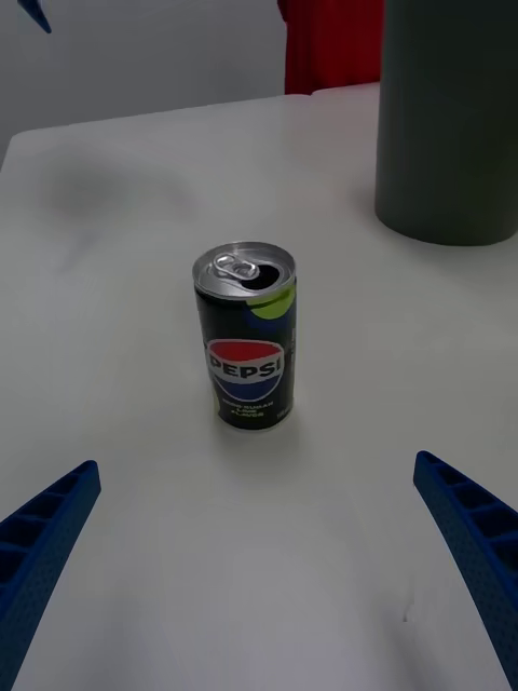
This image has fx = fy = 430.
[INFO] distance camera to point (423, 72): 34 centimetres
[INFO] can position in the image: (245, 335)
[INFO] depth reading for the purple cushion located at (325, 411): Not in the image
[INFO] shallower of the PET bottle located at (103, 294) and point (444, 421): Not in frame
